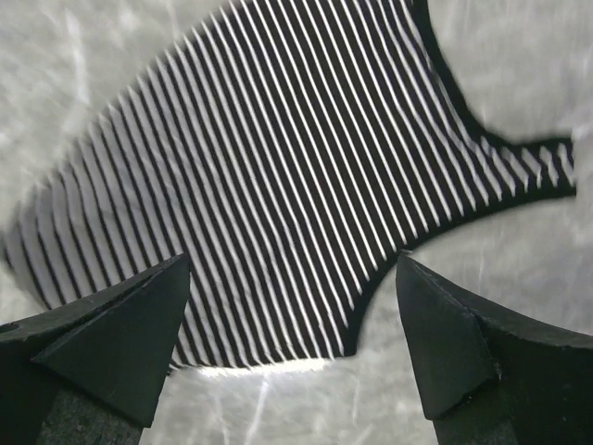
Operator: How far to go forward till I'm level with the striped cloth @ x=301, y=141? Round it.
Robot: around 17 cm
